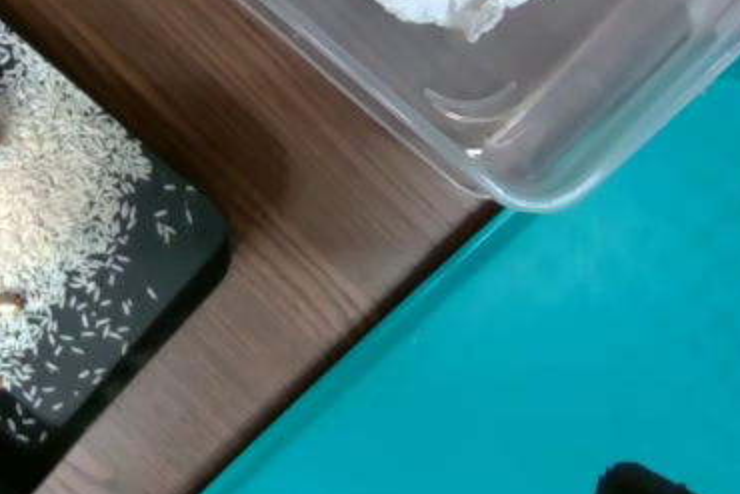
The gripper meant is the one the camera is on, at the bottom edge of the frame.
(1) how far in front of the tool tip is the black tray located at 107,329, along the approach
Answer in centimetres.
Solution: 20.2
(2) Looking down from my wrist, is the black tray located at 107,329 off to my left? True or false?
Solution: true
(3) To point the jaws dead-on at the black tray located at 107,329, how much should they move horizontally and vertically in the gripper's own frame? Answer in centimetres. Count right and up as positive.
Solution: -8.9, -10.0
